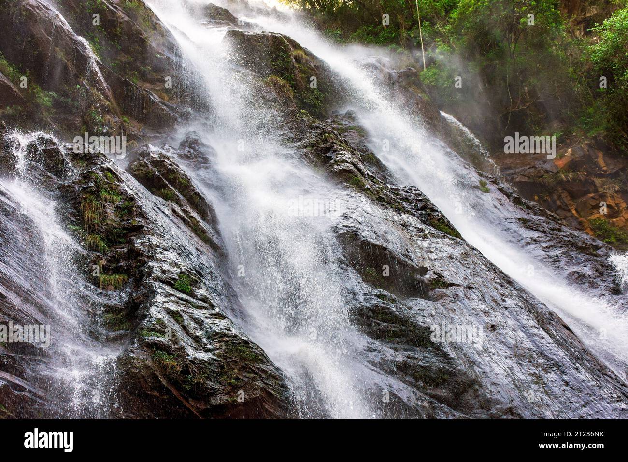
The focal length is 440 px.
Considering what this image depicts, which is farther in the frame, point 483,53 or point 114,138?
point 483,53

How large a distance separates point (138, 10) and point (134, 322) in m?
14.6

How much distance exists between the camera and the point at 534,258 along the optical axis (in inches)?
532

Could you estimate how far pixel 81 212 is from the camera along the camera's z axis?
7691 millimetres

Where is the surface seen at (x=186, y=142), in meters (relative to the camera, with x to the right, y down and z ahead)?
(-3.87, -2.68, 13.46)

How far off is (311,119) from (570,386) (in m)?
10.8

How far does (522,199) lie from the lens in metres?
16.5

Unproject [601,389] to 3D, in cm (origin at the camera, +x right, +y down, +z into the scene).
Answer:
(513, 283, 791)

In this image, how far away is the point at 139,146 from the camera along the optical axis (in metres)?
12.6

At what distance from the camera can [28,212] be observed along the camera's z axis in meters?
7.07

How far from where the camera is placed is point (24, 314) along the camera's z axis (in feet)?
18.1

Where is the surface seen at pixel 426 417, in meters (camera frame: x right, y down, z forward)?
(1.76, 2.92, 6.94)

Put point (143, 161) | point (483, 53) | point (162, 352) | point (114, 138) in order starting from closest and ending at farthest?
1. point (162, 352)
2. point (143, 161)
3. point (114, 138)
4. point (483, 53)

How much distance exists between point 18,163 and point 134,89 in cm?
718

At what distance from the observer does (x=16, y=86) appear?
11742 millimetres

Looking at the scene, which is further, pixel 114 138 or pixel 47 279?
pixel 114 138

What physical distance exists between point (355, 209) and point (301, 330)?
3286 millimetres

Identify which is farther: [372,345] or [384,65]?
[384,65]

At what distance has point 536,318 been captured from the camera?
30.6 ft

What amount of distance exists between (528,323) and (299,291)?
466 centimetres

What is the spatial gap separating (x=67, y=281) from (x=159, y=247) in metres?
1.49

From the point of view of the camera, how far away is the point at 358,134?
1700 cm

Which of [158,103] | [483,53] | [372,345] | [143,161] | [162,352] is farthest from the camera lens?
[483,53]
